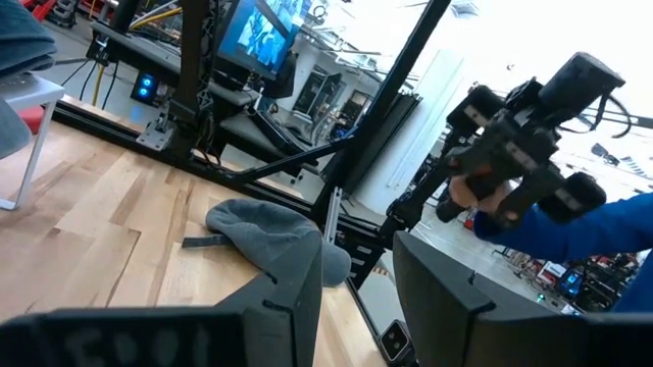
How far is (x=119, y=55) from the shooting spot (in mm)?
874

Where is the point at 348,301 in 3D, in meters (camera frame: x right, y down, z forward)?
(0.028, 0.168, 0.484)

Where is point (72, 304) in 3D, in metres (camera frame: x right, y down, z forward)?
(-0.218, 0.100, 0.277)

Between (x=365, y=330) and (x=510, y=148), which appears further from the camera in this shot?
(x=365, y=330)

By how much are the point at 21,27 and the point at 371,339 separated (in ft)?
1.542

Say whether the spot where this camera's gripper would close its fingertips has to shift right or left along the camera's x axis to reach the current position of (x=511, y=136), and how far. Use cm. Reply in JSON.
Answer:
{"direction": "right", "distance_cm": 15.9}

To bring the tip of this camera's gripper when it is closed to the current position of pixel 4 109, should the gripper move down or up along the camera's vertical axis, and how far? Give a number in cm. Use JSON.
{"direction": "up", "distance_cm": 6.3}

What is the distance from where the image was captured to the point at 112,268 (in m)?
0.327

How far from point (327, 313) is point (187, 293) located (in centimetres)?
17.9

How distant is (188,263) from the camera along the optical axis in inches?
15.25

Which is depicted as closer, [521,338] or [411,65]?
[521,338]

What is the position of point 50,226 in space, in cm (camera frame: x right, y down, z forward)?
(-28.1, 4.0, 32.9)

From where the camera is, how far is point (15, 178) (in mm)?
356

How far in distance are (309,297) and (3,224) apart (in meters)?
0.374

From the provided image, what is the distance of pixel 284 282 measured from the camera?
70 millimetres

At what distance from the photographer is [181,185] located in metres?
0.529

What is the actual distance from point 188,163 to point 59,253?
0.290 m

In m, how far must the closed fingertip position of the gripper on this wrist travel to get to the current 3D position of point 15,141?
0.223

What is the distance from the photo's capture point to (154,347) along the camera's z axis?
1.41 inches

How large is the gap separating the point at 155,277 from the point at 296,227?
22.7 cm

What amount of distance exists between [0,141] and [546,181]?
413mm

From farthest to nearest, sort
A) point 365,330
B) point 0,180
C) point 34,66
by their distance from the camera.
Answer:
1. point 365,330
2. point 0,180
3. point 34,66

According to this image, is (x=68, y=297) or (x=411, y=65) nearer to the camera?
(x=68, y=297)

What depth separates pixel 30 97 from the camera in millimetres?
263

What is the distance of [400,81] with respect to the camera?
714mm

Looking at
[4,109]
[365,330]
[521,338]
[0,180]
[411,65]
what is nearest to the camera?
[521,338]

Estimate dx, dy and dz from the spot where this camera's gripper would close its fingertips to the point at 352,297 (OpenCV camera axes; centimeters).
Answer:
(2.4, 14.8, 38.9)
